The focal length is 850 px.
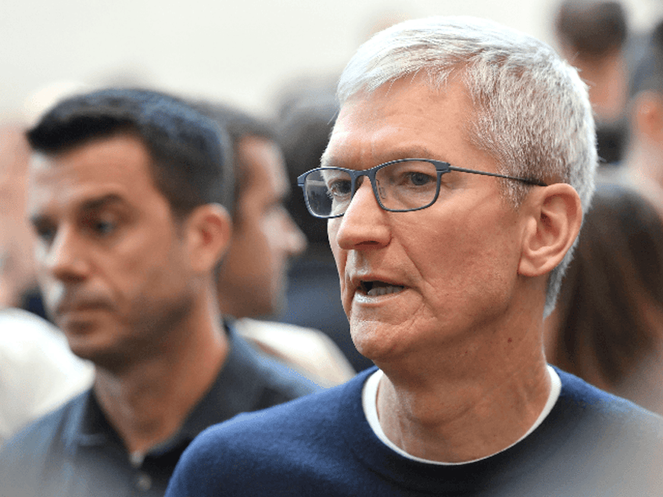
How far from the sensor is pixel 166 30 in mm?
8227

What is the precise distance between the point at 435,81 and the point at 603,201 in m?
1.02

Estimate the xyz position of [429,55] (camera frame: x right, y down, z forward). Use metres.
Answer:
(0.19, -0.37, 1.62)

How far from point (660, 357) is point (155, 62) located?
6826 mm

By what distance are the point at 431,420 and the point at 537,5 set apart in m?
6.15

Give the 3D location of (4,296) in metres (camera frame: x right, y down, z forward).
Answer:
(-1.57, 0.23, 4.10)

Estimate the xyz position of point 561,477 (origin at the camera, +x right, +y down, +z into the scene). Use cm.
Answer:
(43, 43, 158)

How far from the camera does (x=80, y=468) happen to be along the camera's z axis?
8.09ft

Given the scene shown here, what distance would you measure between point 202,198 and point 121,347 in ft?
1.76

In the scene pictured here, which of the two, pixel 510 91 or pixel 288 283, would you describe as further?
pixel 288 283

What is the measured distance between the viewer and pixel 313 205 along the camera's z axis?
178 cm

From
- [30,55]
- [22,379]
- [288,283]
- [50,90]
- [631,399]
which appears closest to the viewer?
[631,399]

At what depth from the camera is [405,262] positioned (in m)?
1.57

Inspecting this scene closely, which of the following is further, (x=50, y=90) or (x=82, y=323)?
(x=50, y=90)

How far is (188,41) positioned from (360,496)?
722cm

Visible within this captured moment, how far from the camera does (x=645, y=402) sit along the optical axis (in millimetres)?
2127

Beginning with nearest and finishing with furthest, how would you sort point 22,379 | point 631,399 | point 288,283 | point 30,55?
point 631,399 < point 22,379 < point 288,283 < point 30,55

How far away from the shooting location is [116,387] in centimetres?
254

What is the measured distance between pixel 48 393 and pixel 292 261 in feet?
4.14

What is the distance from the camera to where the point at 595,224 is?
2.37 m

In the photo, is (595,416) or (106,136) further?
(106,136)

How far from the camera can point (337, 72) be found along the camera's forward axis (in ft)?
21.8

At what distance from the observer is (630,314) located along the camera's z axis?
90.8 inches
